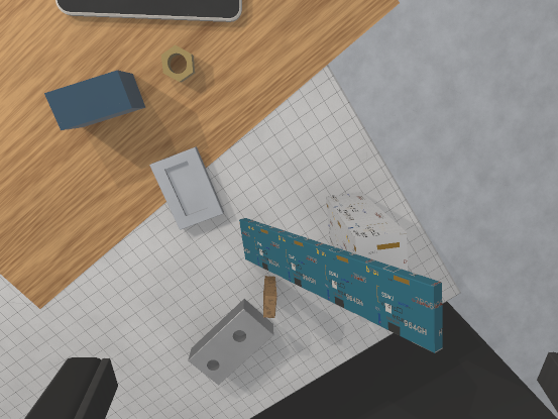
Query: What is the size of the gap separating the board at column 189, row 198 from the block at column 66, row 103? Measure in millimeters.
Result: 48
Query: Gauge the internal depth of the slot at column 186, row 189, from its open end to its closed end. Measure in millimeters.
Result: 3
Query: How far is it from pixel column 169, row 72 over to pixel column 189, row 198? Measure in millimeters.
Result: 113
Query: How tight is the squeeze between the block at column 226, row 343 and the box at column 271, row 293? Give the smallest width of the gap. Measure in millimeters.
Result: 17
